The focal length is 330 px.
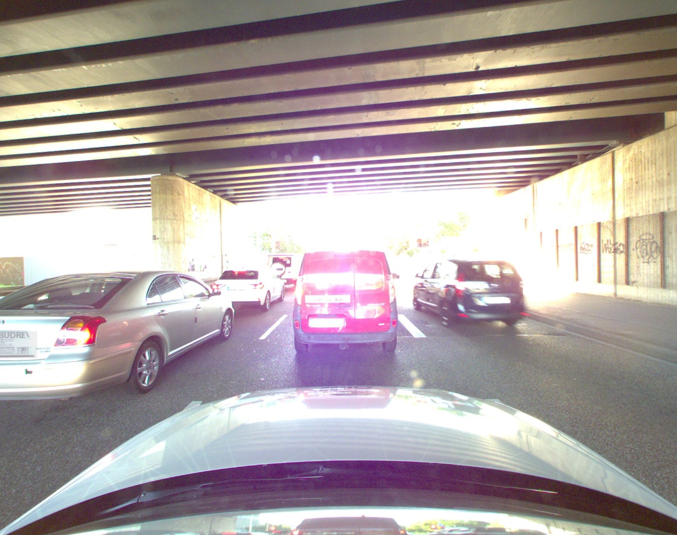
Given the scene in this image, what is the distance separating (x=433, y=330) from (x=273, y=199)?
49.3 feet

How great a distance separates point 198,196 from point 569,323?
1401 cm

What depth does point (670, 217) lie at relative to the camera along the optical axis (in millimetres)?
8351

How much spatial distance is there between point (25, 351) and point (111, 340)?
664 mm

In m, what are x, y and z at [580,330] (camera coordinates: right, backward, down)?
(5.01, -6.70, 1.28)

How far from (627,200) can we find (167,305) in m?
12.4

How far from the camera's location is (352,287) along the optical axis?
5185 millimetres

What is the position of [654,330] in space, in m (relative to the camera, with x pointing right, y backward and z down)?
(5.80, -5.94, 1.14)

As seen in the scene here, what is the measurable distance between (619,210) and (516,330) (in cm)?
643

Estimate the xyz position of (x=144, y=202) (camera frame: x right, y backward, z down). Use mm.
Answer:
(-11295, -18932, -3759)

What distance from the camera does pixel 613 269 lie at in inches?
403

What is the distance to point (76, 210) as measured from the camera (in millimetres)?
21105

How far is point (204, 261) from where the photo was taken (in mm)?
14696

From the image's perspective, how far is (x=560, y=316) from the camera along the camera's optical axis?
7693mm

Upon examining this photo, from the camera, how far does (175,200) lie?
1256cm

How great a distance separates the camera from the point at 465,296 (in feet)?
22.2

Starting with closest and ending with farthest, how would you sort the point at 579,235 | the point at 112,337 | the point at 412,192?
the point at 112,337, the point at 579,235, the point at 412,192

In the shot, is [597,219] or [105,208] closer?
[597,219]

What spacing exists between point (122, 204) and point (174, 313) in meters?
19.9

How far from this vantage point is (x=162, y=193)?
40.5 ft

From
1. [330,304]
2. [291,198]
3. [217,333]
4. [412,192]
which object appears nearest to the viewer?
[330,304]
